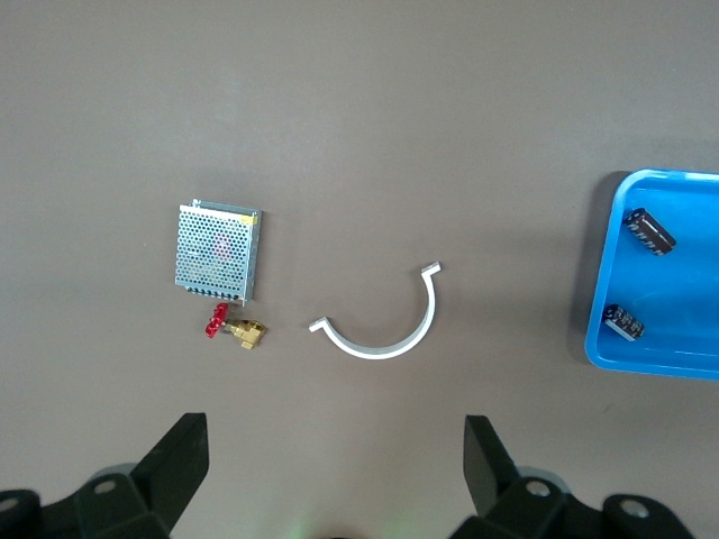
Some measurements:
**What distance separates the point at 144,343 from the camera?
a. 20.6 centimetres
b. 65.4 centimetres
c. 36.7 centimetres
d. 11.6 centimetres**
b.

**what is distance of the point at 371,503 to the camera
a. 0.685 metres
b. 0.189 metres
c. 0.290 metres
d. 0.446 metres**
a.

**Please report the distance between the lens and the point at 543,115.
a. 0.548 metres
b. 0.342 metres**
a.

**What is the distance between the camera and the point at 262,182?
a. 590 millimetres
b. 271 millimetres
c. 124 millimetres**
a.

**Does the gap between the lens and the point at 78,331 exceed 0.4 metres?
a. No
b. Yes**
b.

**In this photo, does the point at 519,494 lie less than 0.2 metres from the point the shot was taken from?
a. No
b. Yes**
b.

